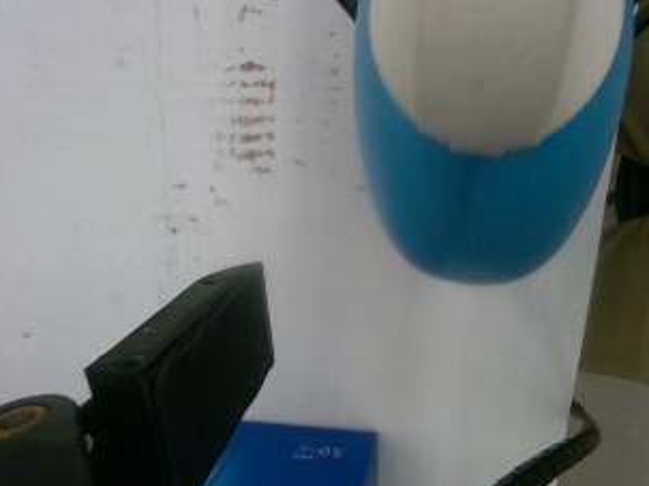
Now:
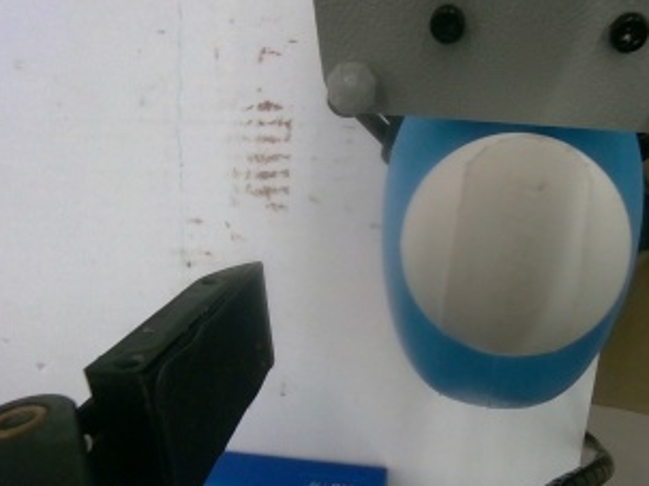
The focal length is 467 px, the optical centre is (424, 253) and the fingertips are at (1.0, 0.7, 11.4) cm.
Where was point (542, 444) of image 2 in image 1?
[532, 413]
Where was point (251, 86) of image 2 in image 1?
[233, 46]
